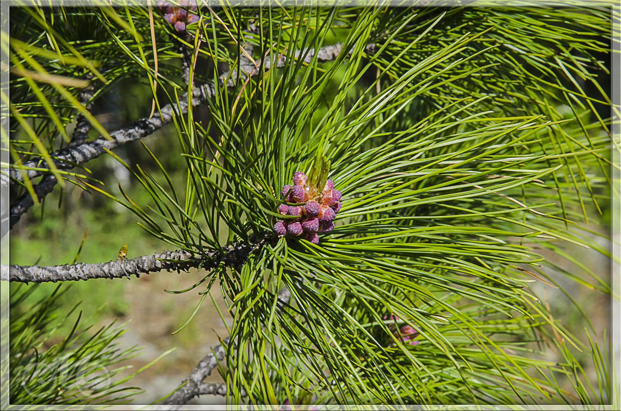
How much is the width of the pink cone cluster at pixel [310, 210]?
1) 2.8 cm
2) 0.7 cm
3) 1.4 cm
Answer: 1
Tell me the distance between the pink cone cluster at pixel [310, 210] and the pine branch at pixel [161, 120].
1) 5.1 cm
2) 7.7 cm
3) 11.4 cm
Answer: 3
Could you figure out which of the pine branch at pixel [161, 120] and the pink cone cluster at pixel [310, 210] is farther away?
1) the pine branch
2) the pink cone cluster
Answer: 1
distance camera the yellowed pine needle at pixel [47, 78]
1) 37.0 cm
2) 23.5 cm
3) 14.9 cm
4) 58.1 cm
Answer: 3
